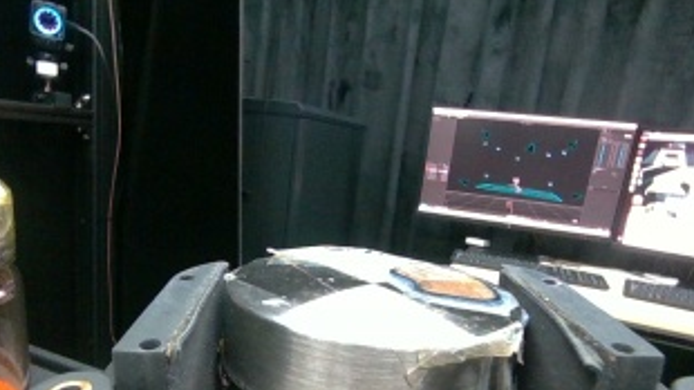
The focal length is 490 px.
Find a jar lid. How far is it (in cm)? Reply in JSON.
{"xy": [370, 335], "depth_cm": 7.3}
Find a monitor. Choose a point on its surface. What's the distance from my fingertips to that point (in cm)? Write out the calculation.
Where the fingertips would meet: pixel (358, 292), depth: about 11.2 cm
Monitor: pixel (527, 171), depth: about 176.5 cm
Forward = object depth - fingertip depth = 176.5 - 11.2 = 165.3 cm
Right of the fingertips: about 74.6 cm
Down from the fingertips: about -34.4 cm
Straight-line distance = sqrt(forward^2 + right^2 + down^2) = sqrt(165.3^2 + 74.6^2 + (-34.4)^2) = 184.6 cm
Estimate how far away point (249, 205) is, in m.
1.657
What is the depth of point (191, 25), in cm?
117.5
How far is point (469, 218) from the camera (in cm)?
185.7
